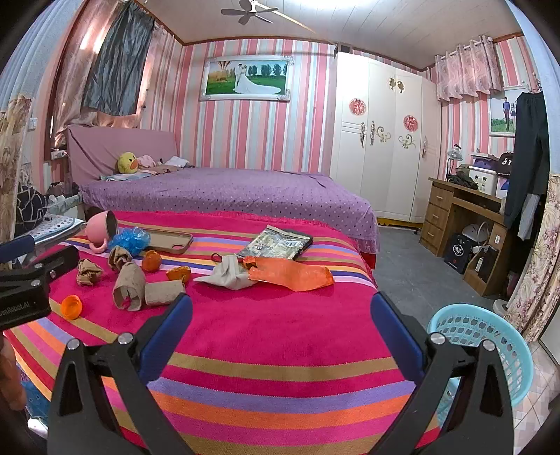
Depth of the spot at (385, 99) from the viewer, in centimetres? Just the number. 207.7
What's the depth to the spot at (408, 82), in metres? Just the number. 1.959
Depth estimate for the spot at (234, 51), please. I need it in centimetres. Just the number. 237.2
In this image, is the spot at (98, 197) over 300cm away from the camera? no
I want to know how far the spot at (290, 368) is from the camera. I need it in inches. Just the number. 7.5
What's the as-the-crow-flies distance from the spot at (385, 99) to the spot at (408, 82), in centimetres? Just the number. 52.1
